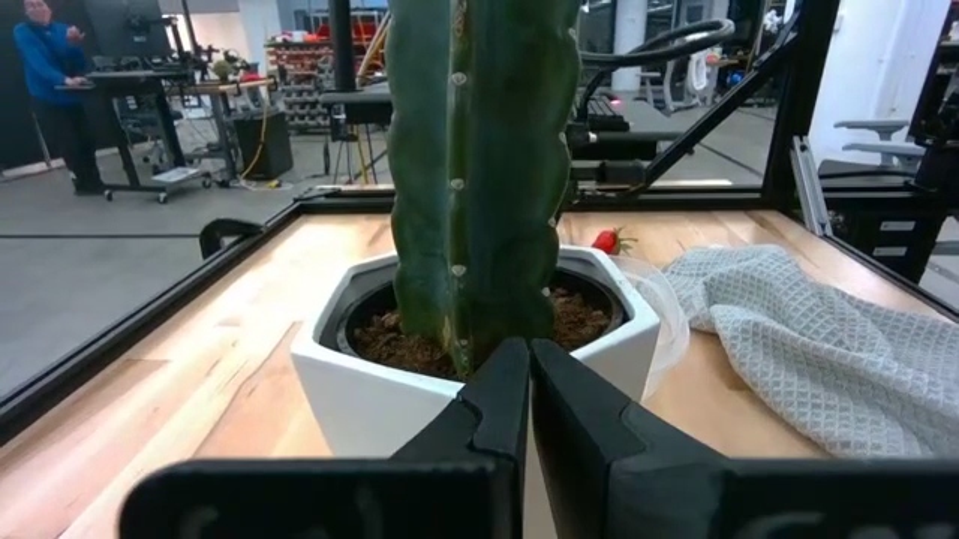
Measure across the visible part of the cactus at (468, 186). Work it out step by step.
True size ~ 6.4 cm
Edge pixels: (396, 186), (568, 186)
Apparent size = 568 - 396 = 172 px
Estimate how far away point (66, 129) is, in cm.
353.6
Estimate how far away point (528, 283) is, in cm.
17.6
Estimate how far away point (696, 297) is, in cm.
45.5
